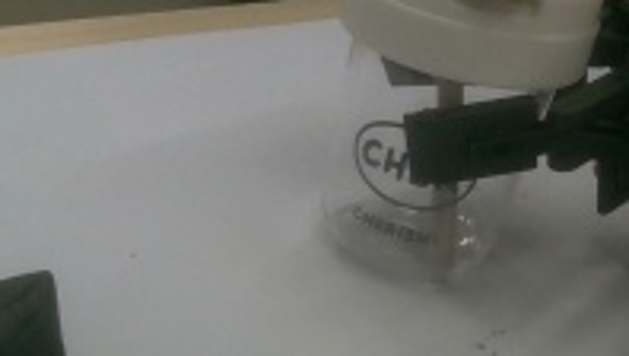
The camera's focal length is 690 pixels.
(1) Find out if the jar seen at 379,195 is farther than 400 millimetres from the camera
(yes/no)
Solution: no
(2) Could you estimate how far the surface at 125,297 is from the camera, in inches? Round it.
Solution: about 9 inches
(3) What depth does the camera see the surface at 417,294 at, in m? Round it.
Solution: about 0.26 metres
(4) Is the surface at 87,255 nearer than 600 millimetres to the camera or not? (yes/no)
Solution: yes
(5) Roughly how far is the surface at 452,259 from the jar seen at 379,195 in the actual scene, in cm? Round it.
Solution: about 4 centimetres
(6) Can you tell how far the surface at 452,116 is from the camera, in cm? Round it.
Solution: about 21 centimetres
